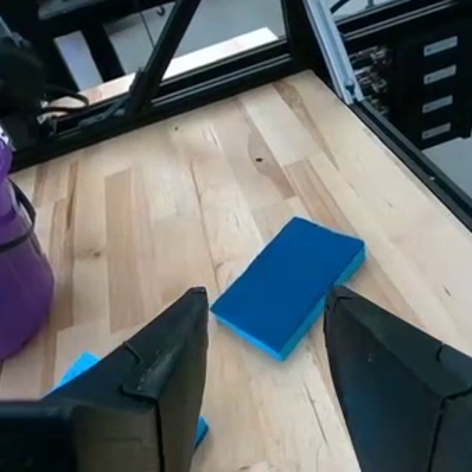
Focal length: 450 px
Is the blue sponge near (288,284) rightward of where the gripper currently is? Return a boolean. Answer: true
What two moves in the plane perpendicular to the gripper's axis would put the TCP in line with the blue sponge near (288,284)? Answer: 0.032m right, then 0.090m down
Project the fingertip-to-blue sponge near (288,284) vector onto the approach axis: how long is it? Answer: about 0.184m
